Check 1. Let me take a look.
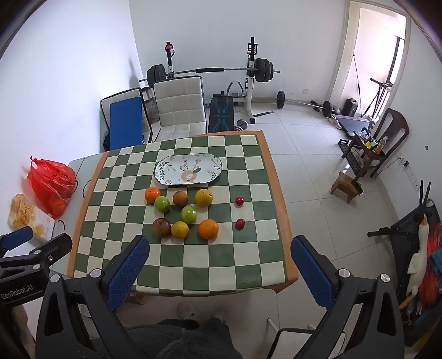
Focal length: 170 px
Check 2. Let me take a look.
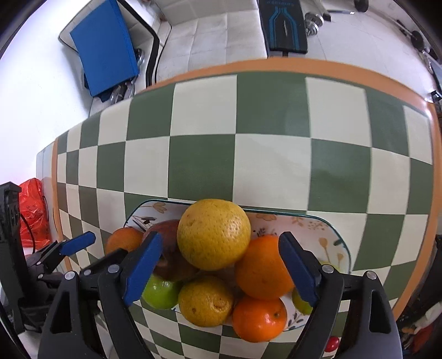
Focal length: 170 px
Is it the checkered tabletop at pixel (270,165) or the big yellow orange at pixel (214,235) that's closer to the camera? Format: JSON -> {"estimate": "big yellow orange"}
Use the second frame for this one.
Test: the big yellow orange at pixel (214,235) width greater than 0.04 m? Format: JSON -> {"estimate": true}
